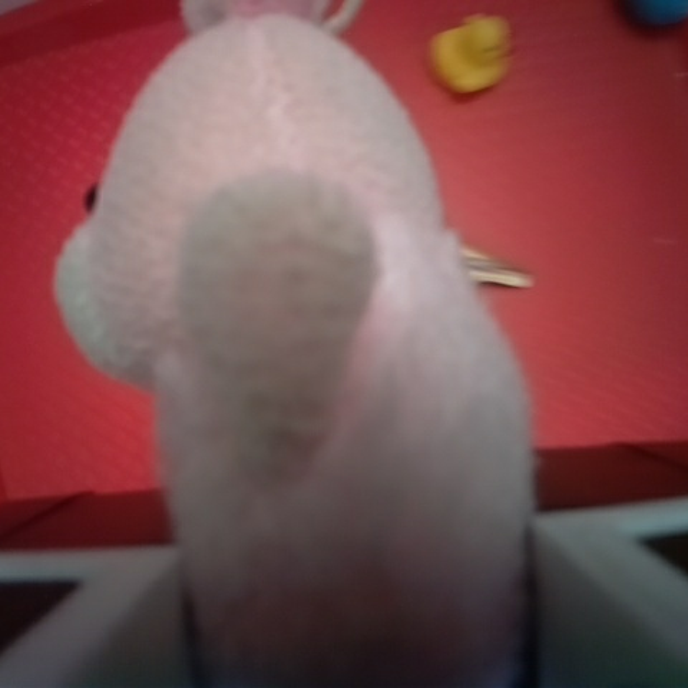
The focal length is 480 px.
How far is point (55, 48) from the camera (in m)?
0.206
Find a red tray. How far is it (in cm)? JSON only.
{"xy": [599, 171], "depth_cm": 22.0}
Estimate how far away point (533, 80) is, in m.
0.218
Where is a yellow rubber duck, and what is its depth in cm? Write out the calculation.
Position in the image: (469, 53)
Edge pixels: (430, 53), (506, 53)
Size in the image = 506 − 430 = 76 px
Actual size ≈ 3.4 cm
Distance = focal length × actual size ÷ size in the image = 480 × 3.4 ÷ 76 = 21.5 cm
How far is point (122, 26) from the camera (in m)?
0.206
